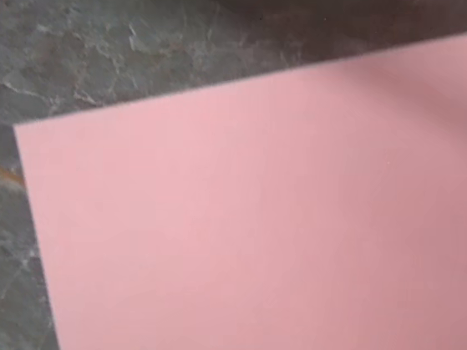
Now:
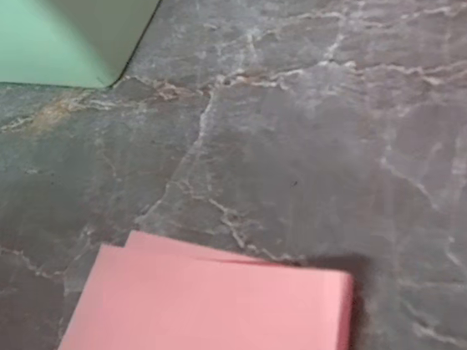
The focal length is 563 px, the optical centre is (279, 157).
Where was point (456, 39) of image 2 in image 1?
out of view
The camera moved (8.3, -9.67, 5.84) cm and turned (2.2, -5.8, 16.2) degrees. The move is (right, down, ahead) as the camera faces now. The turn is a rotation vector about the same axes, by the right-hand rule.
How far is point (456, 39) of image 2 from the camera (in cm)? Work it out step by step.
Same point in image 1: out of view, so can't triangulate
Estimated depth ≈ 13.3 cm
